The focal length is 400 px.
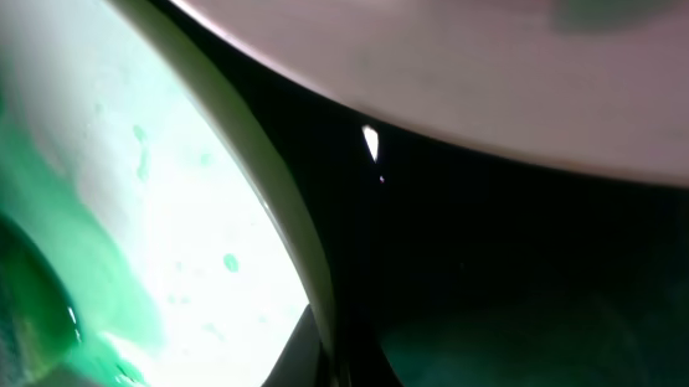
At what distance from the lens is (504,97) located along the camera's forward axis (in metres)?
0.062

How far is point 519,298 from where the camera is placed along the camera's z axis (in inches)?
3.37

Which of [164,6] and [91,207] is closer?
[164,6]

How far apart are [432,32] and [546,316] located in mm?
63

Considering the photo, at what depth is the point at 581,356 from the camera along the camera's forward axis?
0.283 ft

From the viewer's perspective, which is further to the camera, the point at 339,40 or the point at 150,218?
the point at 150,218

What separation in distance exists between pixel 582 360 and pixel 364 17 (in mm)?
82

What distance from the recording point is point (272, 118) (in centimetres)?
8.6

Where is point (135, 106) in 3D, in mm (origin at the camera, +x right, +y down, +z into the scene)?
(-50, -21, 94)

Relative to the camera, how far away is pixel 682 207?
0.067 meters

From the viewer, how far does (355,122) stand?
0.080 m

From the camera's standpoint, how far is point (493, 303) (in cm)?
8.8

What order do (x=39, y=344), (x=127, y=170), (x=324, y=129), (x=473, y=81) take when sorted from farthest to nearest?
1. (x=39, y=344)
2. (x=127, y=170)
3. (x=324, y=129)
4. (x=473, y=81)

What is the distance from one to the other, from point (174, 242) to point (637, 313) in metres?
0.108

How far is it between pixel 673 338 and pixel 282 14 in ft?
0.300

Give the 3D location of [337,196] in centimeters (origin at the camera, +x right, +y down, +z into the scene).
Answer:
(-0.2, 0.1, 8.9)

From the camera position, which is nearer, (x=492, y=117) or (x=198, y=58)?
(x=492, y=117)

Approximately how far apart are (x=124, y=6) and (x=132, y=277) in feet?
0.269

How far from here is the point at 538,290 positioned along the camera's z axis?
0.083 m

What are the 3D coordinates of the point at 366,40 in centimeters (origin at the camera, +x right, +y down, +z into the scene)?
(0.3, -2.4, 6.4)

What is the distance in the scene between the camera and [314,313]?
3.40 inches

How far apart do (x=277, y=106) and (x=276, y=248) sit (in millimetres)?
34

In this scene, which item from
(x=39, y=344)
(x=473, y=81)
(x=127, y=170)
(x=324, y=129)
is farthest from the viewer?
(x=39, y=344)
